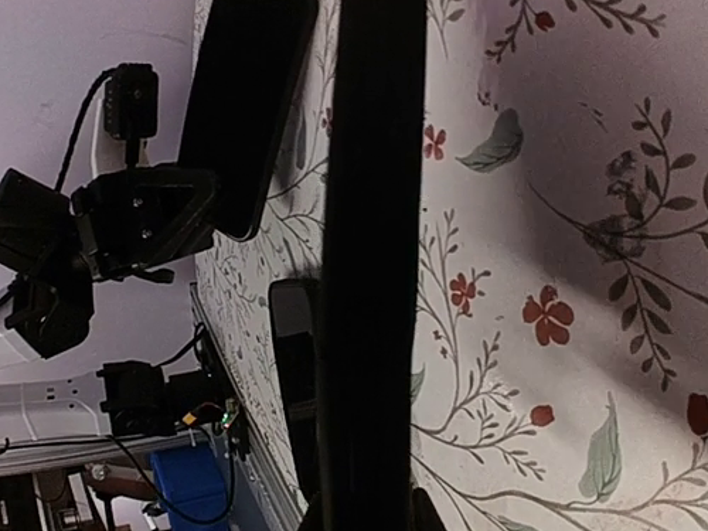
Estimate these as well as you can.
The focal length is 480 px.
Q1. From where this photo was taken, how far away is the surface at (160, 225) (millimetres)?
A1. Somewhere near 290 millimetres.

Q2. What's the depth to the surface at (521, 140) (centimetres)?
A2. It's about 12.0 centimetres away.

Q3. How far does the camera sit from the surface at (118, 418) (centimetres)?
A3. Close to 48.1 centimetres.

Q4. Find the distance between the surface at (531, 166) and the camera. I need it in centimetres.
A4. Close to 11.8 centimetres.

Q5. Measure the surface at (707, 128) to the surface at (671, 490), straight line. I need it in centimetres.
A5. It comes to 8.0 centimetres.

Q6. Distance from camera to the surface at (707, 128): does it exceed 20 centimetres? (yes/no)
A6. No

